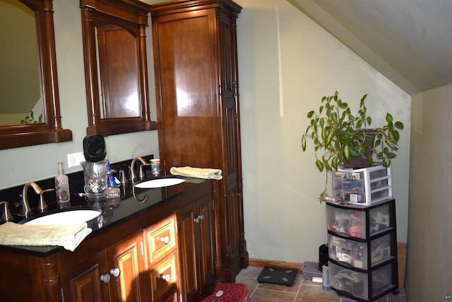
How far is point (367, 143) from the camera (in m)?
2.770
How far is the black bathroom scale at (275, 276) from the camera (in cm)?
327.5
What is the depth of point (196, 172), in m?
2.828
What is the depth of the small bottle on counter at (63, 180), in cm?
214.8
